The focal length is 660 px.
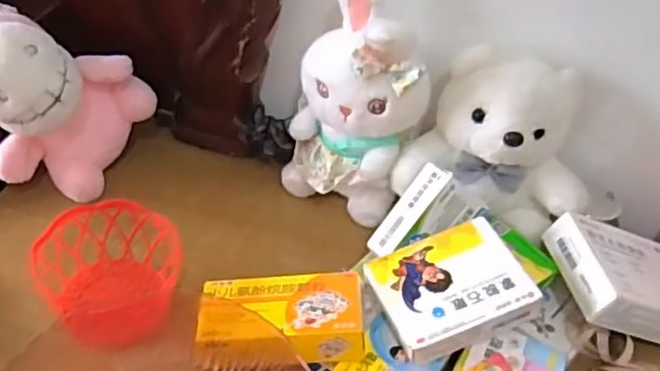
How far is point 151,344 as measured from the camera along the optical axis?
21.88 inches

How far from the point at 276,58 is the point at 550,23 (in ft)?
0.981

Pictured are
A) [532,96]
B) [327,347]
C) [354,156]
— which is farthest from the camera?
[354,156]

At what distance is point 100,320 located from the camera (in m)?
0.529

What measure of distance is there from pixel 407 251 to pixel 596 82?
0.258m

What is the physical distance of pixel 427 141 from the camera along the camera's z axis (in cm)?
69.7

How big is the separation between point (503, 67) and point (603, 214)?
20.1 cm

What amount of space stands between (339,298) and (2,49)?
0.377 meters

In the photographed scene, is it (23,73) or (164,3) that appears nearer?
(23,73)

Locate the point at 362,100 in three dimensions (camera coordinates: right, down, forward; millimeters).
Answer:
(28, -82, 642)

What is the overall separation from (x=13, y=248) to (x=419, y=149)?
43.8 cm

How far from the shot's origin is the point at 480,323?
571mm

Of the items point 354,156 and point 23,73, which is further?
point 354,156

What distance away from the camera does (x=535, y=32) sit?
0.683 meters

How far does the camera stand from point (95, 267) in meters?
0.643

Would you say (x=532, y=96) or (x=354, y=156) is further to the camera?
(x=354, y=156)

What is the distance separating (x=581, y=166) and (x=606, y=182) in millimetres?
42

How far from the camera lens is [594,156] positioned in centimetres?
73.0

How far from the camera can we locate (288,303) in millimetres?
586

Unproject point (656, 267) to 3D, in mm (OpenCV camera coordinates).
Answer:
(311, 80, 675)

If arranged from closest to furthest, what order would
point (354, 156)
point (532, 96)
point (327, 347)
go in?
1. point (327, 347)
2. point (532, 96)
3. point (354, 156)

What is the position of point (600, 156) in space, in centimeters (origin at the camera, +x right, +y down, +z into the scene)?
(28.1, -3.1, 73.3)

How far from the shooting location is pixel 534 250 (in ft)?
2.214
